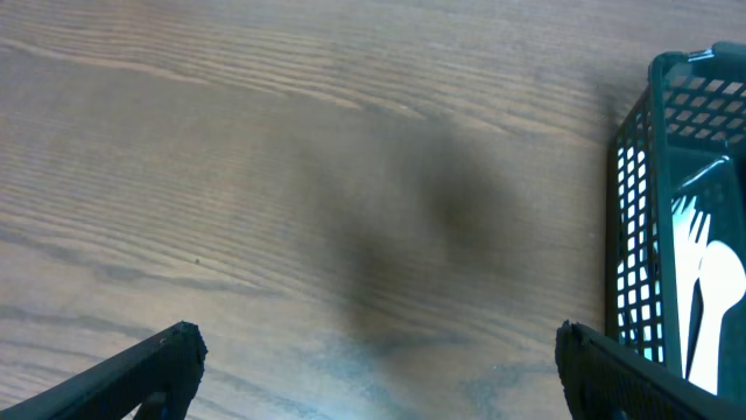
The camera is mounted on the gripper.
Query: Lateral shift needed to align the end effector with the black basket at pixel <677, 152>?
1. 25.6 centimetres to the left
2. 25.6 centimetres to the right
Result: 2. 25.6 centimetres to the right
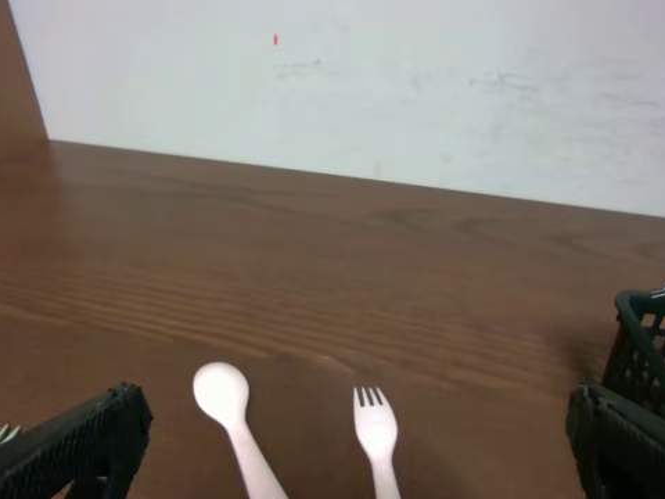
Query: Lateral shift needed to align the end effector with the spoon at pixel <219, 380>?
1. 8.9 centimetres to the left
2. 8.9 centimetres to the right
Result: 1. 8.9 centimetres to the left
